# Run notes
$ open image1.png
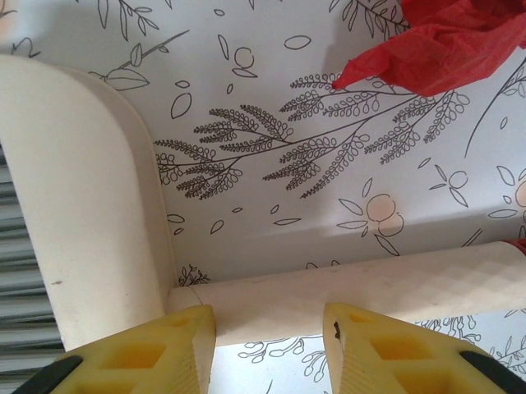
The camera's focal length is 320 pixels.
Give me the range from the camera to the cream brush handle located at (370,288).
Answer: It's about 10 centimeters away.
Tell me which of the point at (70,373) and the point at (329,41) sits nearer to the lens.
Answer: That would be the point at (70,373).
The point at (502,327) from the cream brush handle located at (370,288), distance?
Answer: Around 8 centimeters.
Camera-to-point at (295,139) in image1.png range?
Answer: 10 centimeters, roughly.
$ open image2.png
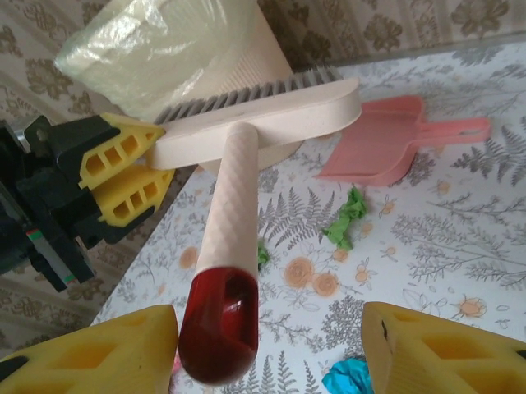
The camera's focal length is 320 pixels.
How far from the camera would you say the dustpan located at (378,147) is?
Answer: It's about 43 centimeters away.
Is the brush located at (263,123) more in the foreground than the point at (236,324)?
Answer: no
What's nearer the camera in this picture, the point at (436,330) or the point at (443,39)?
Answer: The point at (436,330).
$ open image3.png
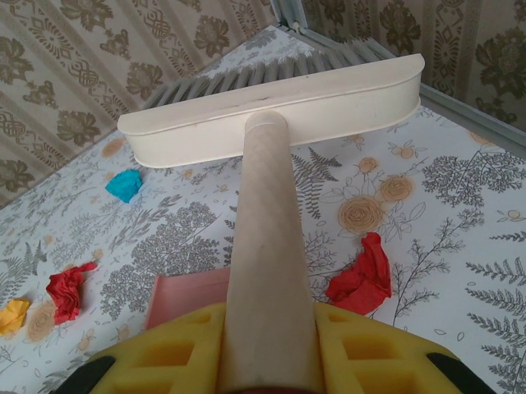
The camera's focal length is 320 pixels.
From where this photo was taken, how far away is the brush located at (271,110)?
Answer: 15 centimeters or so.
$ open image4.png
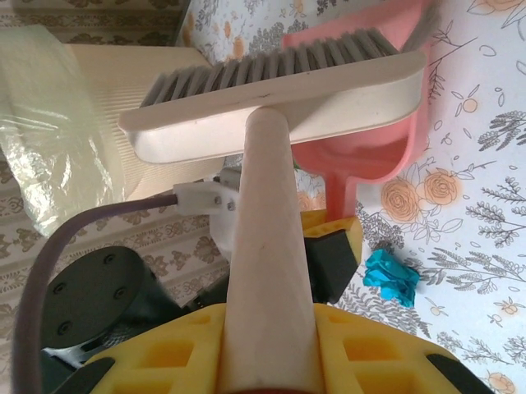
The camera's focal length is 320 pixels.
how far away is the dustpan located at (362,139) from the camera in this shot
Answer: Its depth is about 28 centimeters.
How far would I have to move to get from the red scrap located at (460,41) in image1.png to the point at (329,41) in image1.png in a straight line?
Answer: ~3 centimeters
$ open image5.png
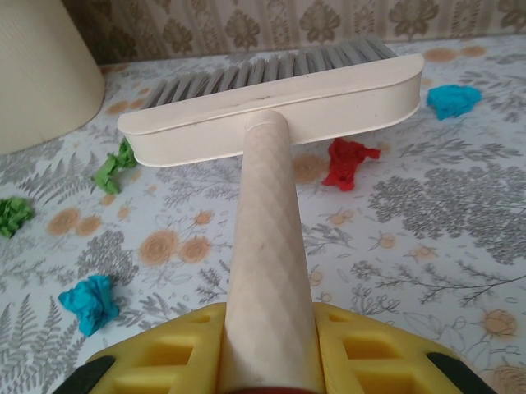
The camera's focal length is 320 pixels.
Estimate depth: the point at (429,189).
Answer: It's roughly 30 centimeters from the lens.
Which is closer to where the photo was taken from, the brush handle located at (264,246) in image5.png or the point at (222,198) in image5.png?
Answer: Looks like the brush handle located at (264,246) in image5.png.
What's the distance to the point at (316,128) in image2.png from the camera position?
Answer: It's roughly 20 centimeters from the lens.
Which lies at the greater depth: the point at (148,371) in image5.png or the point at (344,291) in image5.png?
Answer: Farther: the point at (344,291) in image5.png
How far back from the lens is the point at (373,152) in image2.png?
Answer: Depth: 43 centimeters.
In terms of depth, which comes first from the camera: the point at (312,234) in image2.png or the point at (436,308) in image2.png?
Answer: Pretty sure it's the point at (436,308) in image2.png.
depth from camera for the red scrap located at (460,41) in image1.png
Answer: Roughly 8 centimeters from the viewpoint.
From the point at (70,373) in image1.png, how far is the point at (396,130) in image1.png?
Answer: The distance is about 11 centimeters.
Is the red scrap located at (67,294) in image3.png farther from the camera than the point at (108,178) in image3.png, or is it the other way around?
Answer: That would be the point at (108,178) in image3.png.
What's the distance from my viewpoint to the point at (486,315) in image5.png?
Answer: I'd estimate 22 centimeters.
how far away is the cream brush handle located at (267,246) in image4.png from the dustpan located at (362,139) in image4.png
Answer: Estimated: 22 centimeters.
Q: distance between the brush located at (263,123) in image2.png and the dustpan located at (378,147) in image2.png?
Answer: Roughly 28 centimeters.
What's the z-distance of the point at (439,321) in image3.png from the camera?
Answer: Approximately 23 centimeters.
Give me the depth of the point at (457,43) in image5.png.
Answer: Around 44 centimeters.
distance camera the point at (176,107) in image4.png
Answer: Around 17 centimeters.
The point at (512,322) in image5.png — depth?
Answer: Its depth is about 21 centimeters.
